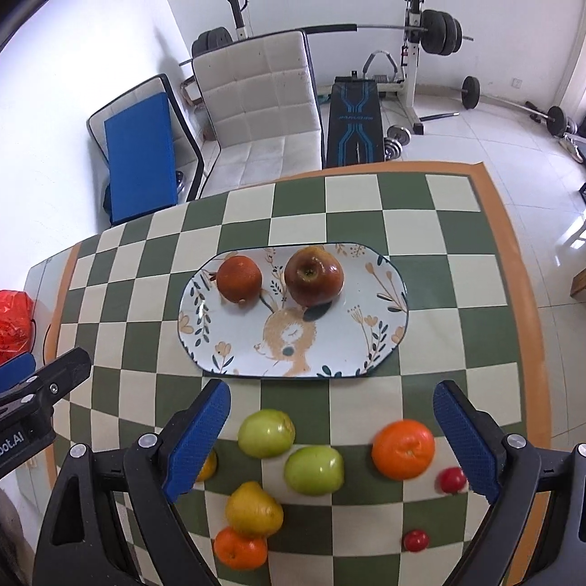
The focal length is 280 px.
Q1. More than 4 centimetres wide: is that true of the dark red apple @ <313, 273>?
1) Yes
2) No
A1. 1) Yes

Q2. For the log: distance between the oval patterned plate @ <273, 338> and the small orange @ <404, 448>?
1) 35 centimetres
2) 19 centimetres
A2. 2) 19 centimetres

